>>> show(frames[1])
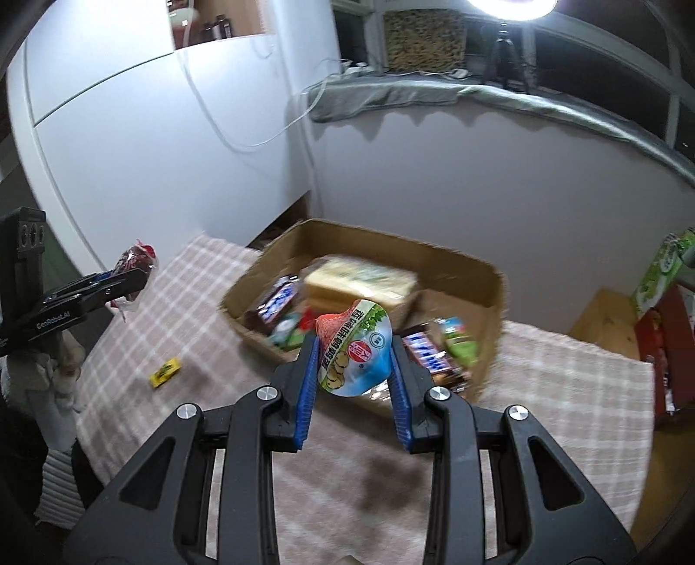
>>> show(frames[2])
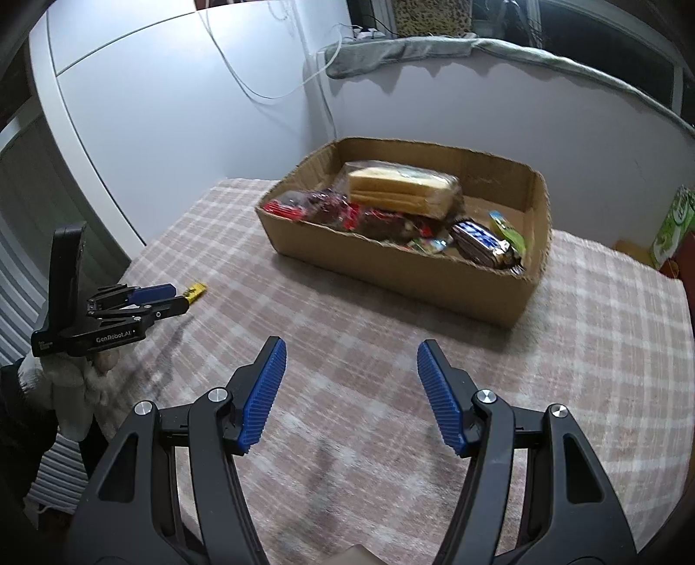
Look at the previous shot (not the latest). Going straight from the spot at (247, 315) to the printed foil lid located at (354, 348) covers 0.217m.
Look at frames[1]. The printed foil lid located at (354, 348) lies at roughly 0.103m from the camera.
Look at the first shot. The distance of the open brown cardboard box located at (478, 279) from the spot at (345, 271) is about 0.140m.
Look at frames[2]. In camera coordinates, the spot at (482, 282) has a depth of 0.155m.
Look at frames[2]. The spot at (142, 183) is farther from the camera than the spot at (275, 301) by 0.101m.
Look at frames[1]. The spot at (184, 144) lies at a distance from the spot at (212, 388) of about 0.452m.
